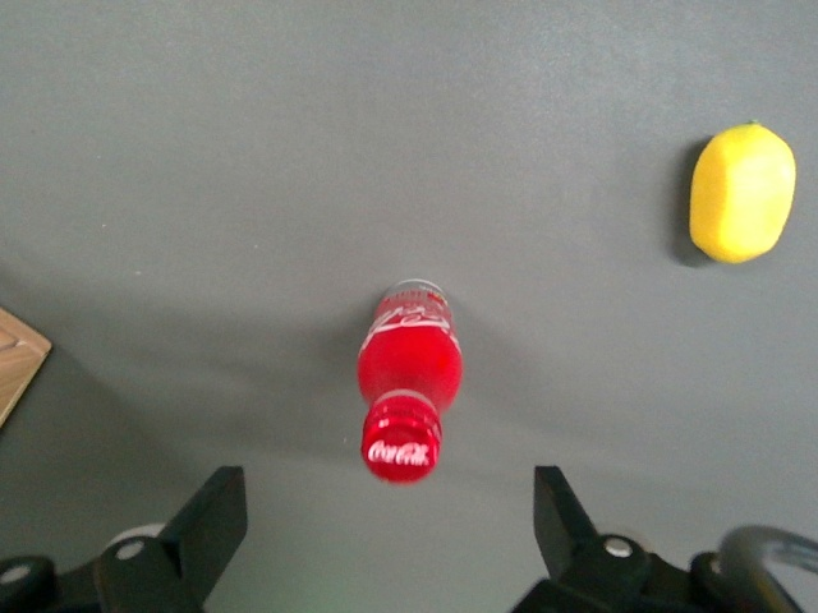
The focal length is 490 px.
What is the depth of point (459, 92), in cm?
31.2
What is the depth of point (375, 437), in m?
0.166
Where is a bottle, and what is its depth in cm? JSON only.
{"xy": [410, 363], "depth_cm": 20.8}
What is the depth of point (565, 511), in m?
0.112
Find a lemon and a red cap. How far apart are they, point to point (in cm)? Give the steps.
Lemon: at (743, 188), depth ~ 28.0 cm
Red cap: at (401, 427), depth ~ 16.6 cm
Offset in the image plane ~ 22.1 cm
Depth offset = 28.0 - 16.6 = 11.4 cm
Straight-line distance = sqrt(offset in the image plane**2 + depth offset**2) = sqrt(22.1**2 + 11.4**2) = 24.9 cm
